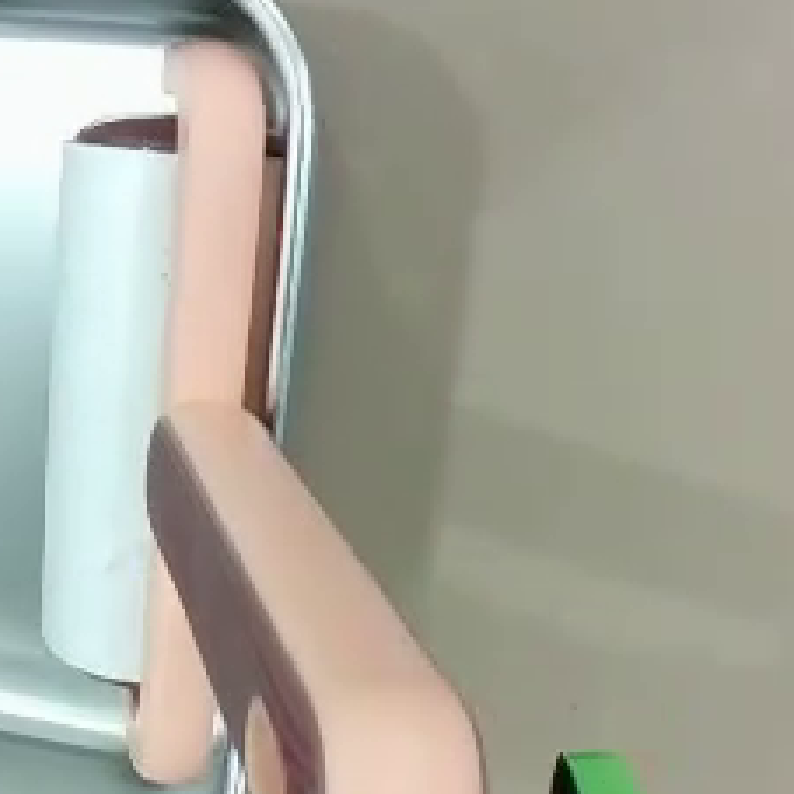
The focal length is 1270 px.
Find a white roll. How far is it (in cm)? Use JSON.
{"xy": [117, 194], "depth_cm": 21.5}
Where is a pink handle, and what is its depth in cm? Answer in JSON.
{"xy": [365, 764], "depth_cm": 10.9}
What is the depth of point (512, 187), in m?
0.245
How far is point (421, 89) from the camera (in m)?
0.244
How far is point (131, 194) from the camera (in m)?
0.215
